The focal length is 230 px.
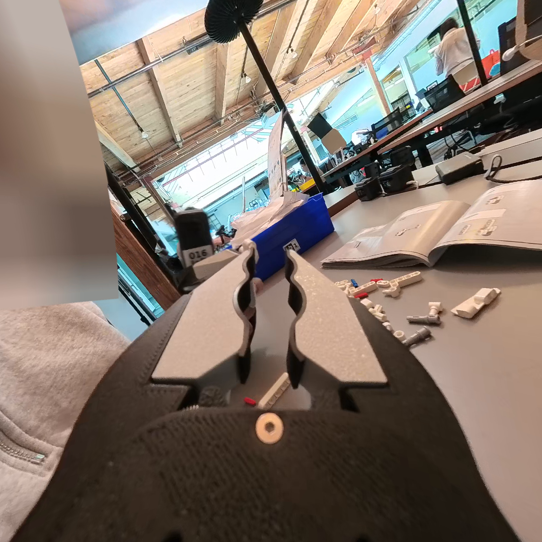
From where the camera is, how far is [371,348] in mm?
72

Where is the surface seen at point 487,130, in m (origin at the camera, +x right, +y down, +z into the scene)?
(1.496, -0.969, 1.569)

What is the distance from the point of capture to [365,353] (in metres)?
0.07

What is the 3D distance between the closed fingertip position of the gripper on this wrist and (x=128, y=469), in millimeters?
124

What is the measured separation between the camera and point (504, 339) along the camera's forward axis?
148 millimetres

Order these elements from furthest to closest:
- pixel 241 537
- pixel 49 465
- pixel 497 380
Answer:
pixel 49 465
pixel 497 380
pixel 241 537

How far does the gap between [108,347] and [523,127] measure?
2.16 meters

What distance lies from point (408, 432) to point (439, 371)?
132mm

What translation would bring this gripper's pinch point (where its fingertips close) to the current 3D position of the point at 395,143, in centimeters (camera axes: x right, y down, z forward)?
(103.4, -104.5, 173.3)

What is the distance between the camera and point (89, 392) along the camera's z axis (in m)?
0.21

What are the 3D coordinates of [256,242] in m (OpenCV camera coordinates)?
(-0.033, -0.066, 0.527)

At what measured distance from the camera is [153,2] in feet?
5.80

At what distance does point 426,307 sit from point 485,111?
74.36 inches

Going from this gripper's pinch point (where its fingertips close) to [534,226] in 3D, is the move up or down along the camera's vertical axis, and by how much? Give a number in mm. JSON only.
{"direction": "up", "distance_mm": 23}

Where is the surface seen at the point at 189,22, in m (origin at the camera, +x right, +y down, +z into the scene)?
(-1.061, -3.235, 2.963)

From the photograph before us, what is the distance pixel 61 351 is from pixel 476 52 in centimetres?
363.9

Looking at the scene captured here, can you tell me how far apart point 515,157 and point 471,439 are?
1.628 feet

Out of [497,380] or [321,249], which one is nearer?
[497,380]

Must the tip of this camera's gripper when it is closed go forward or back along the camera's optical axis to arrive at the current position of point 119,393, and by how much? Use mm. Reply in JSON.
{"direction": "back", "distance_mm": 93}

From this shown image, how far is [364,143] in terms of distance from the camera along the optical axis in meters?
2.32

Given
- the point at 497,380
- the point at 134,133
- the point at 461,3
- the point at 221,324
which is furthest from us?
the point at 134,133

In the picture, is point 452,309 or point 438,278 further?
point 438,278

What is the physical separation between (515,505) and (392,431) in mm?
99

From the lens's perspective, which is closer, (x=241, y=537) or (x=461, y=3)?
(x=241, y=537)

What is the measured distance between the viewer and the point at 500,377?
13.1cm

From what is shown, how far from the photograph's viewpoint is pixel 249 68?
468.9 centimetres

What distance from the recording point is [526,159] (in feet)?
1.17
